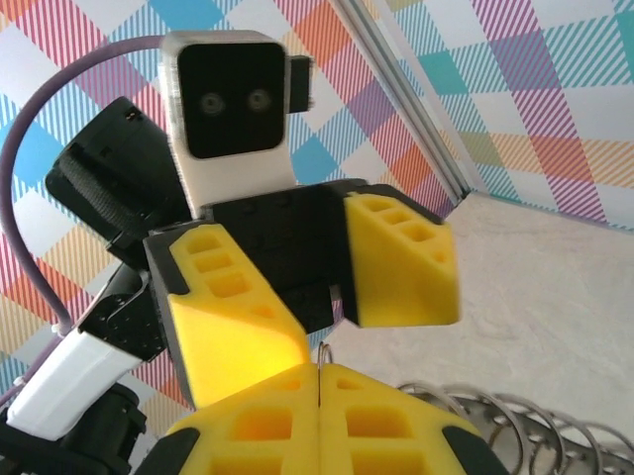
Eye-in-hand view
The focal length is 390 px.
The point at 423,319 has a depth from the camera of 130 millimetres.
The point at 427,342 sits 688 millimetres from the camera.
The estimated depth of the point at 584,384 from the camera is 495 millimetres.
